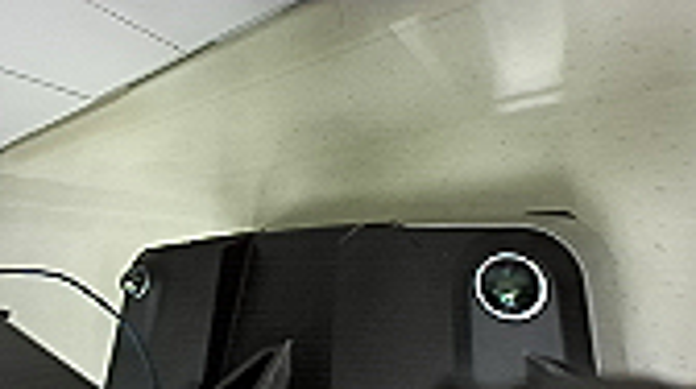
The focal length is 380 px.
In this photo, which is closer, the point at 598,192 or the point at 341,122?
the point at 598,192

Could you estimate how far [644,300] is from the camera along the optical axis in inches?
18.75

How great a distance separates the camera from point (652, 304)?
471 millimetres

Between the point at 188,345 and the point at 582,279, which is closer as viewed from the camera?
the point at 582,279

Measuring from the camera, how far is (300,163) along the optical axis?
2.695ft

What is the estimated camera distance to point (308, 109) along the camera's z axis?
2.734 ft

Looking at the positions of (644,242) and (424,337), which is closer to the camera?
(424,337)

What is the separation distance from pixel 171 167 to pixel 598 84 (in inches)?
40.94

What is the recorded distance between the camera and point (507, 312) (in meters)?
0.295

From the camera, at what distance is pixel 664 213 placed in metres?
0.479

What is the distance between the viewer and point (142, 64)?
1.082 meters

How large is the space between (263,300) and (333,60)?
0.544 metres

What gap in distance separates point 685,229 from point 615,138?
142 millimetres

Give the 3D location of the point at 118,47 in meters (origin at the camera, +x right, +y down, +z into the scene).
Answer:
(-0.608, -0.391, 0.992)

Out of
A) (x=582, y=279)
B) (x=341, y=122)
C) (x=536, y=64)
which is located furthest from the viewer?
(x=341, y=122)

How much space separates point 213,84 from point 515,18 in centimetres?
78.2

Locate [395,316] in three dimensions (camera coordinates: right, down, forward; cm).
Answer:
(4.6, 11.5, 35.2)

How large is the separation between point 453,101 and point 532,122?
136 mm

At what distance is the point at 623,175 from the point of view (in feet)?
1.668

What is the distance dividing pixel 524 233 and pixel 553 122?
13.28 inches

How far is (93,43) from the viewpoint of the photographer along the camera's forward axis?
96.4 centimetres

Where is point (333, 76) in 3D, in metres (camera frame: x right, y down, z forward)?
(-0.029, -0.256, 0.810)

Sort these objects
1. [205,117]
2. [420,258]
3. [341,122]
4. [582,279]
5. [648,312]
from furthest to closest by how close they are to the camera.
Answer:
1. [205,117]
2. [341,122]
3. [648,312]
4. [420,258]
5. [582,279]
